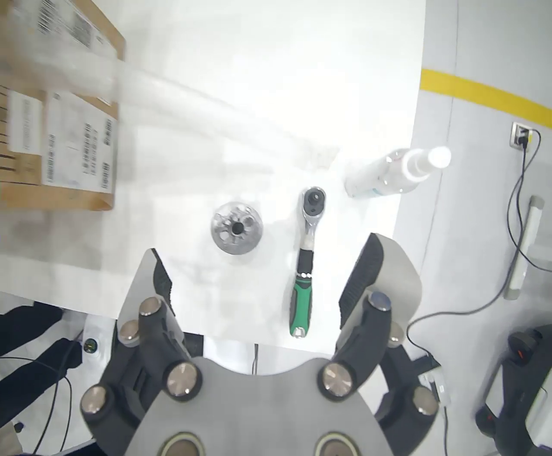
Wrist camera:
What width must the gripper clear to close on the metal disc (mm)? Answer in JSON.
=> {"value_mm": 58}
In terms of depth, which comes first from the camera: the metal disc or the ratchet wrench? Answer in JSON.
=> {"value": "metal disc"}
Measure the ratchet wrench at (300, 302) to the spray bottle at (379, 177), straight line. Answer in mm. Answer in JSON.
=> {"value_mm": 182}
